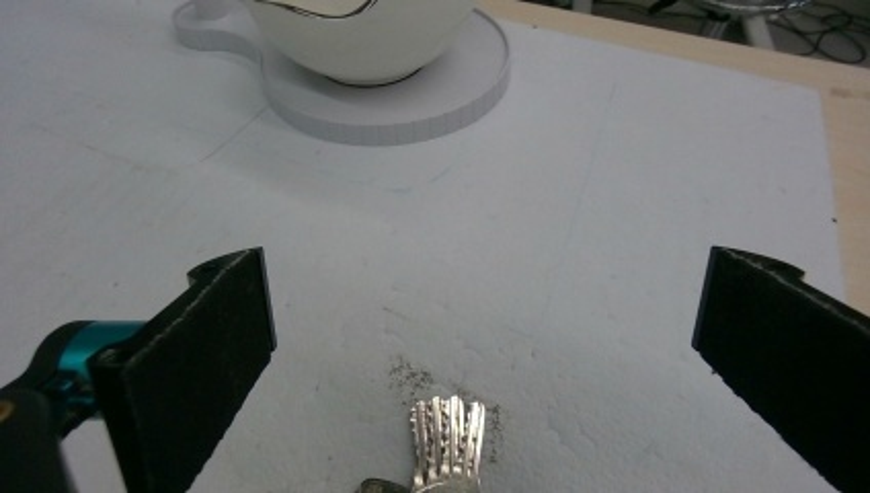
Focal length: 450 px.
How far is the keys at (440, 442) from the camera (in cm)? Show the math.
Real size ≈ 2.5 cm
Opposite edges: (414, 444), (482, 441)
Size in the image = √((482 - 414)² + (444 - 441)²) = 68 px
Depth = focal length · real size / size in the image = 450 · 2.5 / 68 = 16.5 cm
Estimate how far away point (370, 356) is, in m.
0.184
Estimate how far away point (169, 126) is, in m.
0.275
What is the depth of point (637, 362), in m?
0.183
